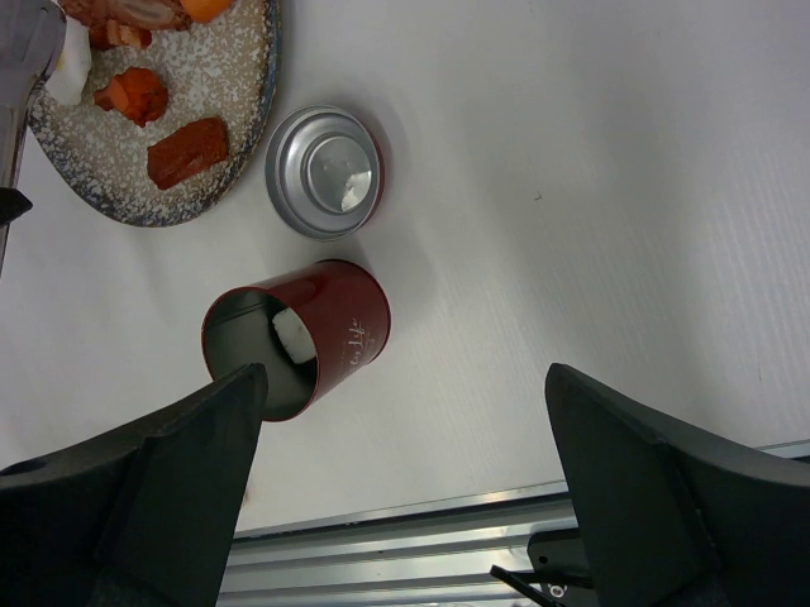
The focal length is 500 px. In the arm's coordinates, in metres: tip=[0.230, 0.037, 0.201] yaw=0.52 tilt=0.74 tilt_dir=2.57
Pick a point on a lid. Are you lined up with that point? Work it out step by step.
Lid: pixel (324, 163)
Going straight down, the gripper lands at: (521, 277)
Error right in the picture ≈ -0.141 m
Error up in the picture ≈ 0.075 m
Picture right, in the arm's axes = (cos(yaw), sin(yaw)) = (cos(0.52), sin(0.52)) = (0.868, 0.497)
Picture up, in the arm's axes = (-sin(yaw), cos(yaw)) = (-0.497, 0.868)
Move = error right · picture right + error up · picture up = -0.141 · (0.868, 0.497) + 0.075 · (-0.497, 0.868) = (-0.160, -0.005) m
New position = tip + move = (0.230, 0.037) + (-0.160, -0.005) = (0.070, 0.032) m
Length of the move = √((-0.160)² + (-0.005)²) = 0.160 m
Lined up (within 0.02 m)? 0.160 ≥ 0.02, so no
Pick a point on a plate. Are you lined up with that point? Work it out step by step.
Plate: pixel (218, 68)
Going straight down, the gripper lands at: (521, 277)
Error right in the picture ≈ -0.222 m
Error up in the picture ≈ 0.143 m
Picture right, in the arm's axes = (cos(yaw), sin(yaw)) = (cos(0.52), sin(0.52)) = (0.868, 0.497)
Picture up, in the arm's axes = (-sin(yaw), cos(yaw)) = (-0.497, 0.868)
Move = error right · picture right + error up · picture up = -0.222 · (0.868, 0.497) + 0.143 · (-0.497, 0.868) = (-0.264, 0.014) m
New position = tip + move = (0.230, 0.037) + (-0.264, 0.014) = (-0.034, 0.051) m
Length of the move = √((-0.264)² + 0.014²) = 0.264 m
Lined up (within 0.02 m)? 0.264 ≥ 0.02, so no
